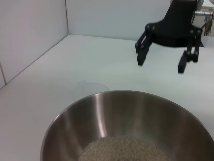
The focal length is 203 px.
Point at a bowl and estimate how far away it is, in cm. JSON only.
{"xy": [133, 111], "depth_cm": 36.6}
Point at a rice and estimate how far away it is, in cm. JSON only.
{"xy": [123, 148], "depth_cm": 35.0}
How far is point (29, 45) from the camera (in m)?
0.596
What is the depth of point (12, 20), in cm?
51.4
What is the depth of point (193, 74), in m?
0.571
